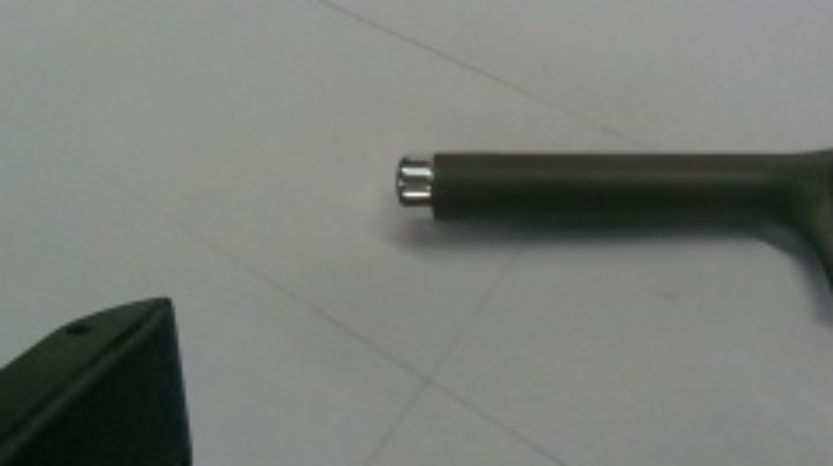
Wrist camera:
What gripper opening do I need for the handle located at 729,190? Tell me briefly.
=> roughly 2cm
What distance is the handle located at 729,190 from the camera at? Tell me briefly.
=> Approximately 20cm.
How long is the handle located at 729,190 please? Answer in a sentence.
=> I'd put the handle located at 729,190 at 11cm.
